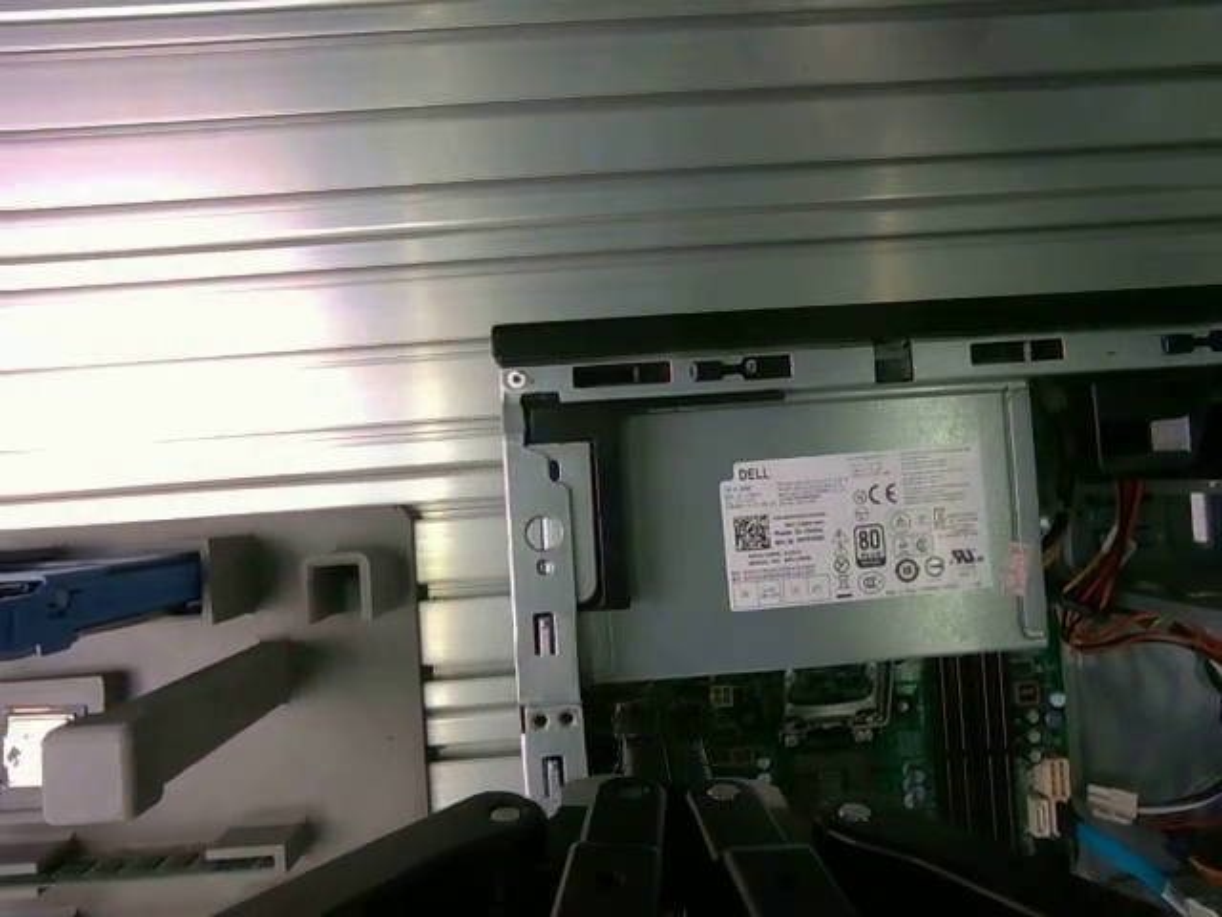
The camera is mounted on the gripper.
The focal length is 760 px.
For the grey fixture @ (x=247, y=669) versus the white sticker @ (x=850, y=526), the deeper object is the grey fixture.
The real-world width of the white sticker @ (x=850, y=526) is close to 4 cm.
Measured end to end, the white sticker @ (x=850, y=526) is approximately 8 cm.
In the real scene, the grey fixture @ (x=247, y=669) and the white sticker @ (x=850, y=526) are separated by 26 cm, point to point.
